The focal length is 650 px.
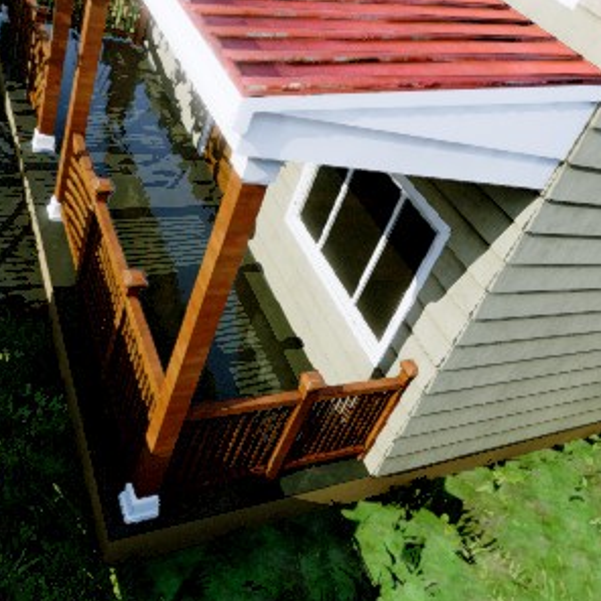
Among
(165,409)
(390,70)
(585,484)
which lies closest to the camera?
(390,70)

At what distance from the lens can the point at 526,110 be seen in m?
3.13

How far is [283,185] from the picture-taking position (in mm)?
6521

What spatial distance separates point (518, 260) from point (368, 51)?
179cm

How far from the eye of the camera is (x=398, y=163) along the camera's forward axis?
10.1ft

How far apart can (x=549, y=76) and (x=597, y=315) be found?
2.65 m

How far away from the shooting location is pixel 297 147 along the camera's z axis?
9.20ft

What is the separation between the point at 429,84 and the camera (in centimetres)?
278

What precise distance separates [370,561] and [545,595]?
158 centimetres

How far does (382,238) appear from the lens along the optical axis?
5148 mm

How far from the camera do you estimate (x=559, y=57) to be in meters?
3.28

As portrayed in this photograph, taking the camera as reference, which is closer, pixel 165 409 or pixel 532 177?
pixel 532 177

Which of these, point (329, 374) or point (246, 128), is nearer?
point (246, 128)

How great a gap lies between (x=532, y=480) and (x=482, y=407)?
5.24 feet

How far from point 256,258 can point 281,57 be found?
14.4 feet

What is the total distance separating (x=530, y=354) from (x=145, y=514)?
2.99 m

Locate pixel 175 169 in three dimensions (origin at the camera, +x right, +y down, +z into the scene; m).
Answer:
(-1.41, -1.57, 7.92)

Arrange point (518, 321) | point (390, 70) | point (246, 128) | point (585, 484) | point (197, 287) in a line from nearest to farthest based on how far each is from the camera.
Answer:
point (246, 128), point (390, 70), point (197, 287), point (518, 321), point (585, 484)

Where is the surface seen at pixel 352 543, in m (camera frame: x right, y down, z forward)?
(0.45, 1.89, 5.24)

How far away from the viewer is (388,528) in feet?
17.9

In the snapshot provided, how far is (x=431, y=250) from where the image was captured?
4.60 metres

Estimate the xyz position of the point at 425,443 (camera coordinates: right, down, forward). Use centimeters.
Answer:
(105, 116, 531)

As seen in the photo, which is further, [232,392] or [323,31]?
[232,392]
